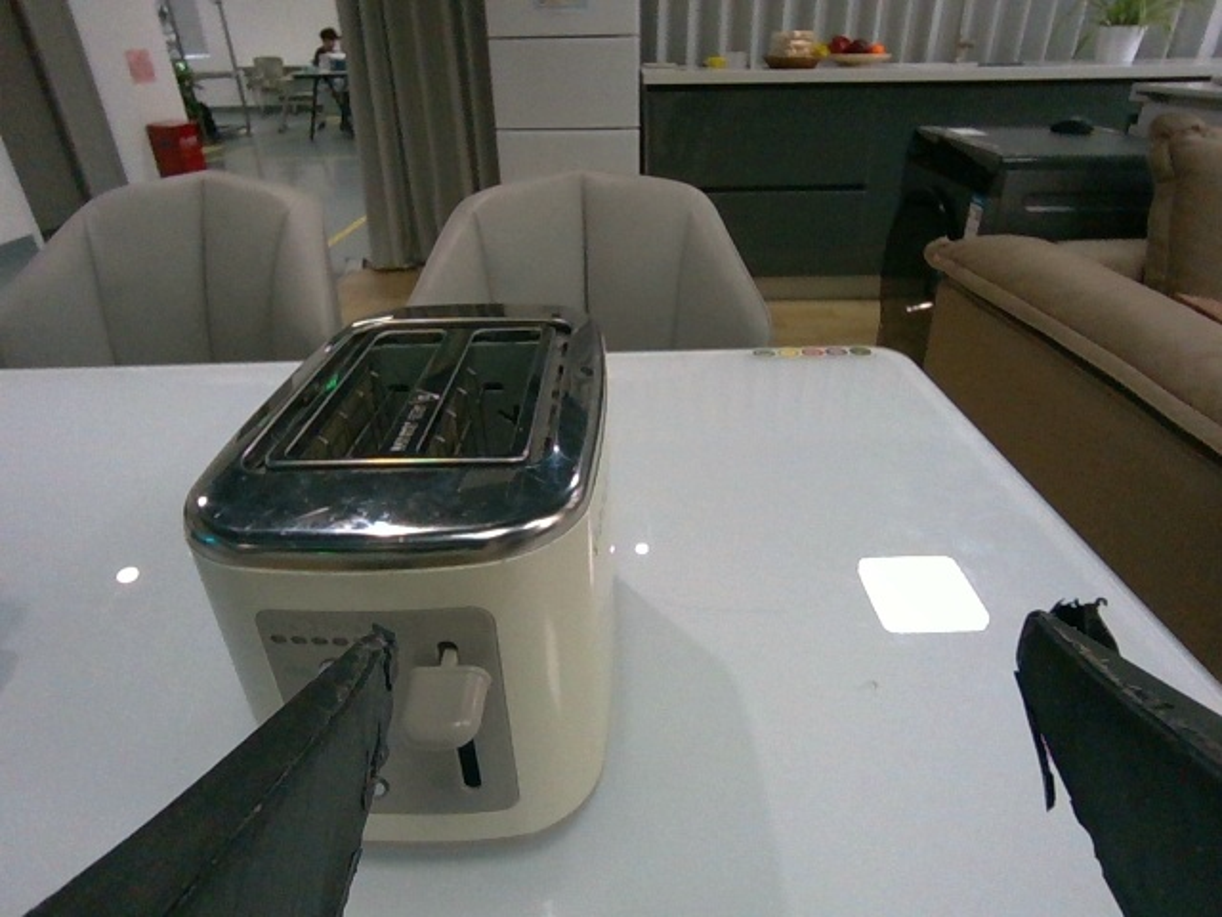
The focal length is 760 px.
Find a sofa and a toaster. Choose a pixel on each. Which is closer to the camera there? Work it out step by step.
Sofa: pixel (1070, 325), depth ≈ 129.3 cm
Toaster: pixel (411, 575), depth ≈ 25.6 cm
Depths: 25.6 < 129.3
Closer: toaster
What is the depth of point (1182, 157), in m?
1.57
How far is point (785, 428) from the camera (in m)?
0.72
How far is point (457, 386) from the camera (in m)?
0.37
